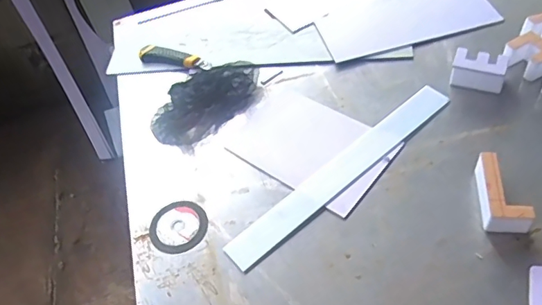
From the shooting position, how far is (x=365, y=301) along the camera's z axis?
2.134 feet

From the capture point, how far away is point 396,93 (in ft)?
2.792

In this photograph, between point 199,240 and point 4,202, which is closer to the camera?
point 199,240

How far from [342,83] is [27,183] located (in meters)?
1.371

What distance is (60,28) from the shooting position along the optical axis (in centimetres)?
172.4

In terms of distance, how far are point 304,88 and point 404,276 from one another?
0.401 meters

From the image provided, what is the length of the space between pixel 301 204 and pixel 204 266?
0.172 m

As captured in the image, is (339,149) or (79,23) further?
(79,23)

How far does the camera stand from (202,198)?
2.580 ft

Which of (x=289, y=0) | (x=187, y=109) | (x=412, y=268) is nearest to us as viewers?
(x=412, y=268)

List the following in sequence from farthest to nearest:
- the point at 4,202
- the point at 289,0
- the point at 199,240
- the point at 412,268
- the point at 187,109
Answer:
the point at 4,202, the point at 289,0, the point at 187,109, the point at 199,240, the point at 412,268

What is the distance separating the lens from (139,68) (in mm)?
999

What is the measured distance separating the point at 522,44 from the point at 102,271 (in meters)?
1.365

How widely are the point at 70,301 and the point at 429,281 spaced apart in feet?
4.143

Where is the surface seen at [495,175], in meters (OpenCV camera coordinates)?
(0.314, 0.032, 0.692)

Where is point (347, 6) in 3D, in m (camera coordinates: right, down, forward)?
(0.158, -0.301, 1.023)

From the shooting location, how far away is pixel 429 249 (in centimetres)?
68.5

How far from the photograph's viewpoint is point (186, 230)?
0.755 m

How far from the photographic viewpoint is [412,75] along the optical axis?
0.896 m

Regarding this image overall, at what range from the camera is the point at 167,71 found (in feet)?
3.247

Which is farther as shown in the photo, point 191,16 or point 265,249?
point 191,16

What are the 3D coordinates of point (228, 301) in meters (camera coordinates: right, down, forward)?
(-0.058, 0.203, 0.675)

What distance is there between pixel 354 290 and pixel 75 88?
1.469 metres
